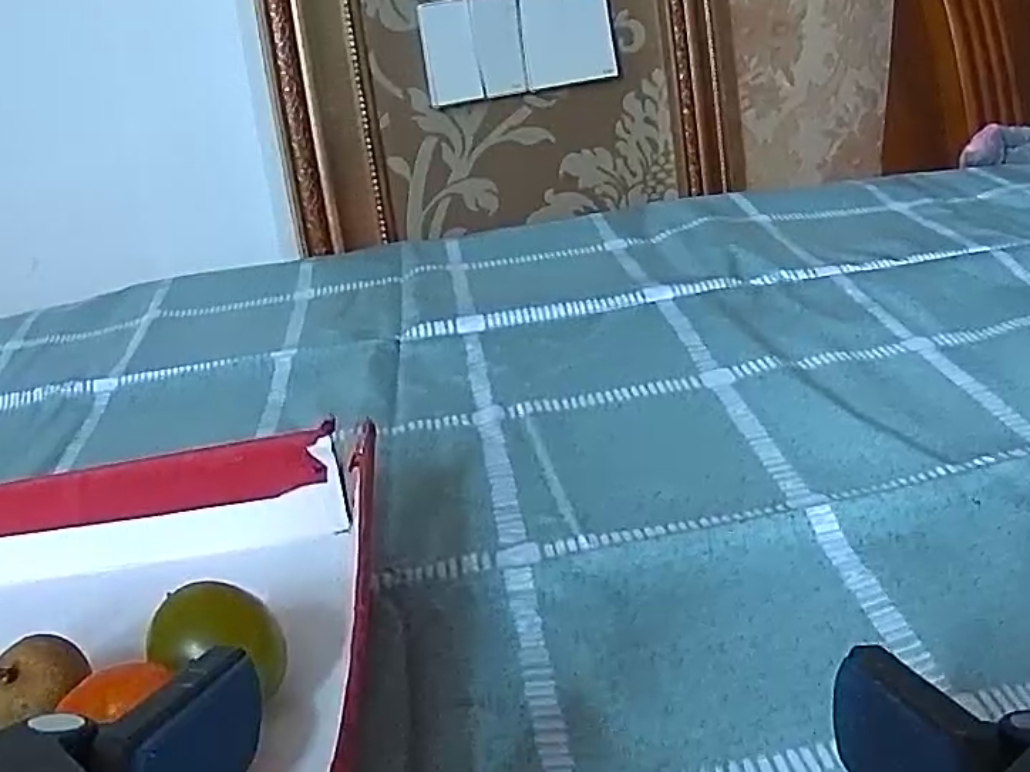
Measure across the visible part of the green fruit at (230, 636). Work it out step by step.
Actual span ≈ 3.4 cm
Edges: (155, 612), (287, 655)
Span in pixels = √((287 − 155)² + (655 − 612)²) = 139 px
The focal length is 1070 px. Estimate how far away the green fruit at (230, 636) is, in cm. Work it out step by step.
Depth = focal length × actual span / span in pixels = 1070 × 3.4 / 139 = 26.2 cm
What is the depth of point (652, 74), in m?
0.934
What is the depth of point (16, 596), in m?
0.309
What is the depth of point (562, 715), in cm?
24.4
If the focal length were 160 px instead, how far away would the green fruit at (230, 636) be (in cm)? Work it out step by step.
Depth = focal length × actual span / span in pixels = 160 × 3.4 / 139 = 3.9 cm
